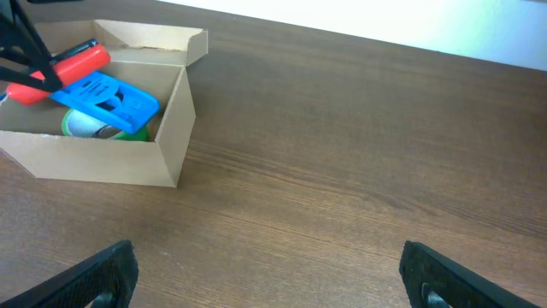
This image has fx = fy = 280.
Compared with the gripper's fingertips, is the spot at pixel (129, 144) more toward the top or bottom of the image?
The spot at pixel (129, 144) is nearer the top of the image than the gripper's fingertips.
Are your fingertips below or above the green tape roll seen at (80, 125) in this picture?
The fingertips appear below the green tape roll seen at (80, 125) in the picture.
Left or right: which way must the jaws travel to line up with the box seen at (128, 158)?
Left!
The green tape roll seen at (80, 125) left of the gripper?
yes
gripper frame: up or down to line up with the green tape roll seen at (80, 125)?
Move the gripper down.
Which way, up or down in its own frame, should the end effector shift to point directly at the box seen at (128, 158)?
It's down.
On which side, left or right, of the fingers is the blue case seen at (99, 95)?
left
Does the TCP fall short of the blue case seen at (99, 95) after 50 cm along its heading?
no
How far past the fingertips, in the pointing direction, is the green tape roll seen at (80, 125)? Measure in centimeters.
That'd be 26.3 cm.
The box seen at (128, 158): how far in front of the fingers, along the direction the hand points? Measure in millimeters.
Around 215 mm forward.
